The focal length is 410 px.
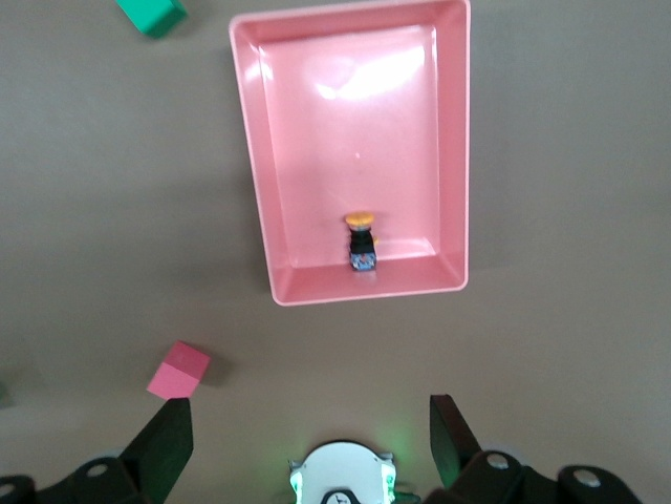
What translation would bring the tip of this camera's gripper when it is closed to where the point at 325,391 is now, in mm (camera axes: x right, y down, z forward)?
(-10, 167, 505)

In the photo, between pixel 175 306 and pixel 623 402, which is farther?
pixel 623 402

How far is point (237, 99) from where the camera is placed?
516mm

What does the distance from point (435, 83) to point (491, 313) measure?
13.49 inches

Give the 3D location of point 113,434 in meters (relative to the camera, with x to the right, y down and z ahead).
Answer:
(-0.393, 0.316, 0.704)

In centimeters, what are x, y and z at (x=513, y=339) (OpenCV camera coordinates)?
(27.4, 13.5, 63.3)

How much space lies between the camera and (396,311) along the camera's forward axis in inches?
24.34

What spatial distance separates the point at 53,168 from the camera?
1.792 ft

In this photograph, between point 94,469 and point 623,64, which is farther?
point 623,64

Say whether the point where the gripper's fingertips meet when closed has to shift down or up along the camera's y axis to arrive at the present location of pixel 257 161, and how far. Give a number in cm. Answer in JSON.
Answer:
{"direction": "up", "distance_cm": 16.7}

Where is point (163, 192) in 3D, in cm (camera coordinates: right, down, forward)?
(-24.1, -8.4, 55.7)

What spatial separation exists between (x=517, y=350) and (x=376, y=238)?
0.294m

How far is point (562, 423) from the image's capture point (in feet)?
2.260

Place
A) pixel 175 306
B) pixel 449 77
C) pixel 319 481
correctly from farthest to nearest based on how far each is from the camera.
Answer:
pixel 319 481
pixel 175 306
pixel 449 77

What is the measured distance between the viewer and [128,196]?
0.560 metres

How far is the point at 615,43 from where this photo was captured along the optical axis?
490 millimetres

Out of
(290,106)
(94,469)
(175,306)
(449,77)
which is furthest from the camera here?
(175,306)

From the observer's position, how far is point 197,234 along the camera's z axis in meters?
0.578

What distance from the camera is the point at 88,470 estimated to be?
0.102 meters

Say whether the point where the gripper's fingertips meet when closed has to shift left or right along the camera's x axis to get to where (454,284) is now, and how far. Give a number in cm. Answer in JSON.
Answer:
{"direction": "right", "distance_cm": 15.5}

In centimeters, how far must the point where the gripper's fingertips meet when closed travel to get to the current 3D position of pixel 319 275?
40.6

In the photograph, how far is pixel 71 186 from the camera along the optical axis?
21.83 inches

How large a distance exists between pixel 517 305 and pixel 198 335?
493mm

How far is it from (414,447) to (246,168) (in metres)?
0.548

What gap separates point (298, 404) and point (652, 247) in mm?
591

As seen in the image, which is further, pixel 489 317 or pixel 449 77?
pixel 489 317

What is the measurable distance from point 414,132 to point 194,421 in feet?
1.929
